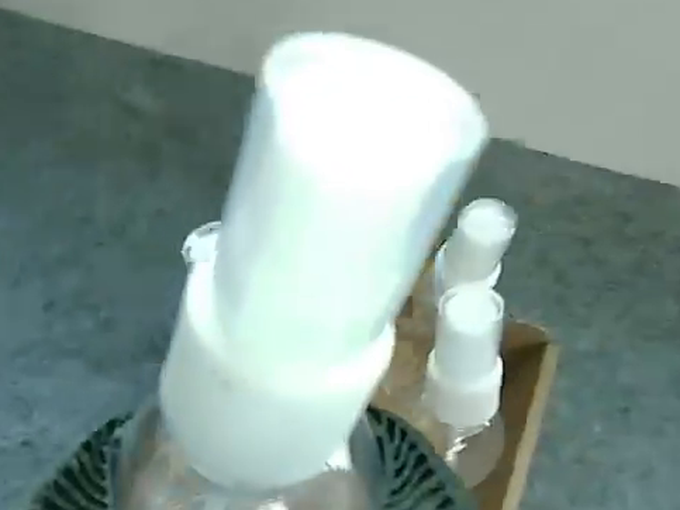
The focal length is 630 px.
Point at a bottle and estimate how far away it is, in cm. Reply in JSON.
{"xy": [462, 386], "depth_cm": 18.8}
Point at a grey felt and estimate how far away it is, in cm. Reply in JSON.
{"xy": [11, 172], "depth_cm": 38.9}
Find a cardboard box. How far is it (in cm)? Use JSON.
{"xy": [528, 351], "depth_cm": 29.9}
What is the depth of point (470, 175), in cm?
38.8
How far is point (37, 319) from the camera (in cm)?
33.6
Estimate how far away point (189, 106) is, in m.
0.418
